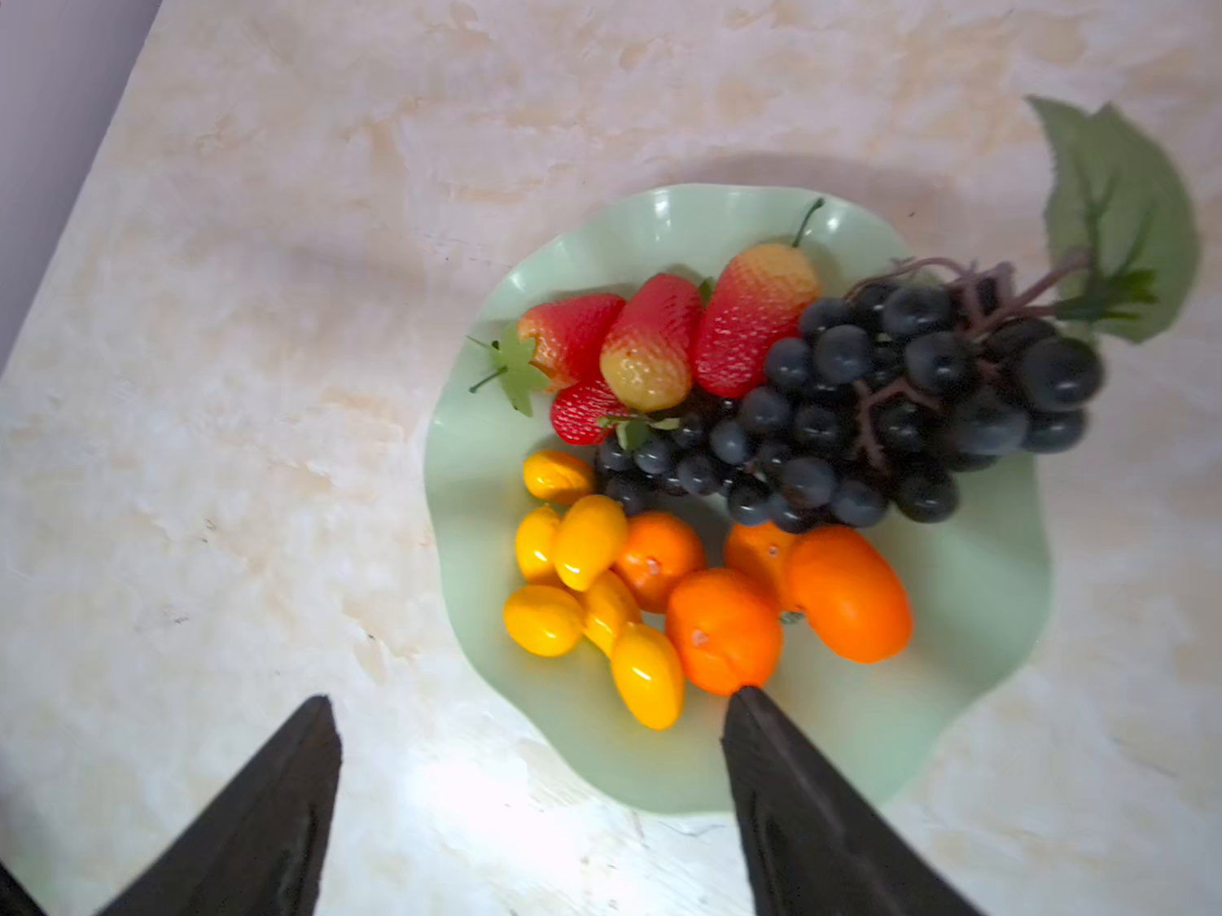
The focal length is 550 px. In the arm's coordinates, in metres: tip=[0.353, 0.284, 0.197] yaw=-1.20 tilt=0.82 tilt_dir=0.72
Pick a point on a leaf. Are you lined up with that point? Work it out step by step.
Leaf: at (1142, 266)
Spot straight below the gripper: (639, 645)
Error right in the picture ~ 0.138 m
Error up in the picture ~ 0.090 m
Picture right, in the arm's axes = (cos(yaw), sin(yaw)) = (cos(-1.20), sin(-1.20)) = (0.362, -0.932)
Picture up, in the arm's axes = (-sin(yaw), cos(yaw)) = (0.932, 0.362)
Move = error right * picture right + error up * picture up = 0.138 * (0.362, -0.932) + 0.090 * (0.932, 0.362) = (0.134, -0.096) m
Target = tip + move = (0.353, 0.284) + (0.134, -0.096) = (0.487, 0.188) m
Length of the move = sqrt(0.134**2 + (-0.096)**2) = 0.165 m
Lined up (within 0.02 m)? 0.165 >= 0.02, so no
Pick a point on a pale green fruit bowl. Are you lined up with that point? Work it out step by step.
Pale green fruit bowl: at (871, 714)
Spot straight below the gripper: (639, 645)
Error right in the picture ~ 0.074 m
Error up in the picture ~ -0.018 m
Picture right, in the arm's axes = (cos(yaw), sin(yaw)) = (cos(-1.20), sin(-1.20)) = (0.362, -0.932)
Picture up, in the arm's axes = (-sin(yaw), cos(yaw)) = (0.932, 0.362)
Move = error right * picture right + error up * picture up = 0.074 * (0.362, -0.932) + (-0.018) * (0.932, 0.362) = (0.010, -0.075) m
Target = tip + move = (0.353, 0.284) + (0.010, -0.075) = (0.363, 0.209) m
Length of the move = sqrt(0.010**2 + (-0.075)**2) = 0.076 m
Lined up (within 0.02 m)? 0.076 >= 0.02, so no
